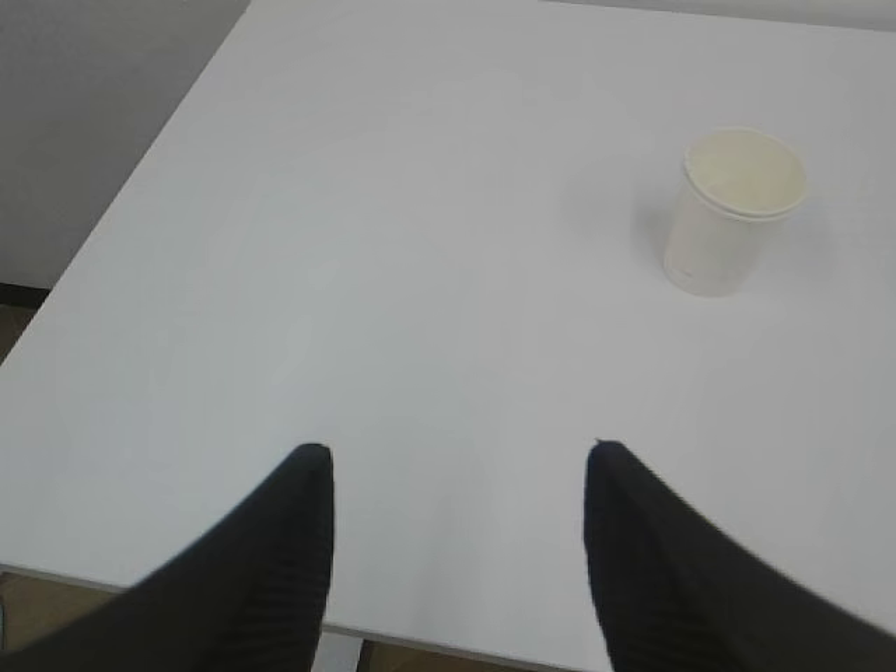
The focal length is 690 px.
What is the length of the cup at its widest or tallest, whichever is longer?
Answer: Approximately 10.2 centimetres.
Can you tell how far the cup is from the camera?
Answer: Approximately 43.0 centimetres.
